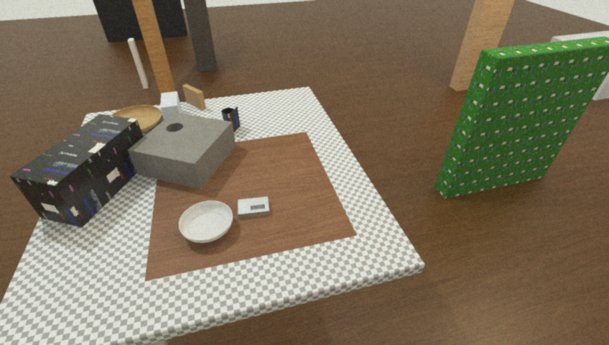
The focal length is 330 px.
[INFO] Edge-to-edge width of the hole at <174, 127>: 4cm
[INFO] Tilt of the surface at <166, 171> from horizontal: 90 degrees
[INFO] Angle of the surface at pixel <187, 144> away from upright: 90 degrees
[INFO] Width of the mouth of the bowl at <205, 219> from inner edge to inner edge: 10cm
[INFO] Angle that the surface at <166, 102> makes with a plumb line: 90 degrees
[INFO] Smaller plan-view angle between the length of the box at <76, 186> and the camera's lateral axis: 76 degrees
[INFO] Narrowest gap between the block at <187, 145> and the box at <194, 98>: 14cm
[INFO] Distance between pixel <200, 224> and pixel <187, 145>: 21cm
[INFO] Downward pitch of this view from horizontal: 40 degrees
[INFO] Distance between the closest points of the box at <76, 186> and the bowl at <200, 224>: 20cm
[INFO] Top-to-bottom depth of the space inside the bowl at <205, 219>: 2cm
